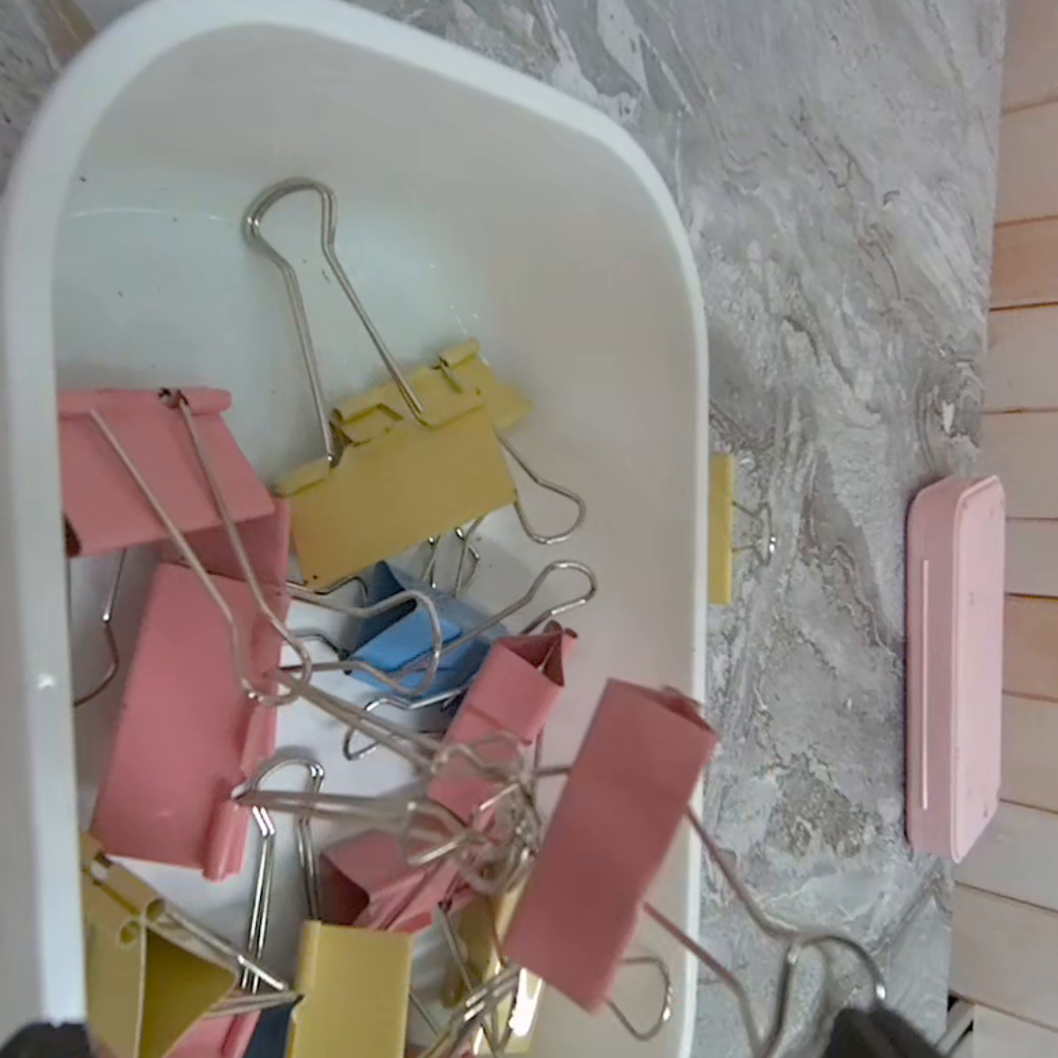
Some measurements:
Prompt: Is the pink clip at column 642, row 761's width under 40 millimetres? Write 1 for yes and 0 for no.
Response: 1

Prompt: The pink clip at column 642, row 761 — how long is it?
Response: Somewhere around 55 millimetres.

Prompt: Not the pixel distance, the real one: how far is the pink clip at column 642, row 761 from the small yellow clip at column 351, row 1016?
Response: They're about 87 millimetres apart.

